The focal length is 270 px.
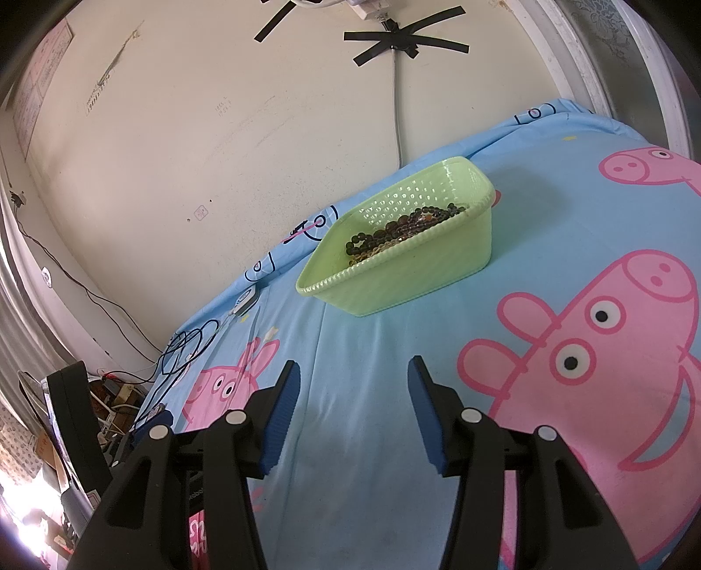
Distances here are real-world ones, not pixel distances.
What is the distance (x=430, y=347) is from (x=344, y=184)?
37.0 centimetres

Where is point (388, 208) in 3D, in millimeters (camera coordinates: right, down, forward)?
(44, -110, 310)

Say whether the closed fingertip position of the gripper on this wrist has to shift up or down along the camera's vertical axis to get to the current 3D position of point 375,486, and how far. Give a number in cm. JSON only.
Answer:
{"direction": "down", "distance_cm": 5.7}

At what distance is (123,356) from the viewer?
2.112 feet

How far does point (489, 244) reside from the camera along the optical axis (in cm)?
16.8

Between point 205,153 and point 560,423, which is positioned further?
point 205,153

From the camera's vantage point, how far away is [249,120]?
37.5 centimetres

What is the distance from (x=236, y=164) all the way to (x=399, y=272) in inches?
16.48

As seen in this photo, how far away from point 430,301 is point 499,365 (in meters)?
0.080

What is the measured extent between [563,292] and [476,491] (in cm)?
12.7

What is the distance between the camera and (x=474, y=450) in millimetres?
61

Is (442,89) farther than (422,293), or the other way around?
(442,89)

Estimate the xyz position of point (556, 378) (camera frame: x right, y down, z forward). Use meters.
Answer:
(0.094, 0.036, 0.094)

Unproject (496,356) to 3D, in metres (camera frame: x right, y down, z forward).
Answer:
(0.076, 0.030, 0.125)

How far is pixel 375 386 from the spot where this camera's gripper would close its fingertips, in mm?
43

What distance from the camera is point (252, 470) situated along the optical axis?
0.209 ft

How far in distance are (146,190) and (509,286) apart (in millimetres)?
689

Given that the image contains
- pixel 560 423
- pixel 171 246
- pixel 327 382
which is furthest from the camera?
pixel 171 246

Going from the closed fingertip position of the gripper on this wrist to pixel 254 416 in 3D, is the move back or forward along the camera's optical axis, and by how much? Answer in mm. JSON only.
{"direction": "back", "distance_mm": 48}

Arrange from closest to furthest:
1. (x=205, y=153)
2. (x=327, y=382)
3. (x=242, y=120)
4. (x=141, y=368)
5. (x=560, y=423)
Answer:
(x=560, y=423) < (x=327, y=382) < (x=242, y=120) < (x=205, y=153) < (x=141, y=368)

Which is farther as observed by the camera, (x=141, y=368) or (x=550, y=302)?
(x=141, y=368)

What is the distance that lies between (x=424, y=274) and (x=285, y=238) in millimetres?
356

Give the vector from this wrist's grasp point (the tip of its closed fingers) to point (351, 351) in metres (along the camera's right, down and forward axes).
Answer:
(-0.002, 0.003, 0.076)

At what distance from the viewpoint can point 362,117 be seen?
37.1cm

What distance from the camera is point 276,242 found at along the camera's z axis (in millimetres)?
516

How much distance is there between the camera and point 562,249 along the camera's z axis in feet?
0.456

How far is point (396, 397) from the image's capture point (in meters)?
0.149
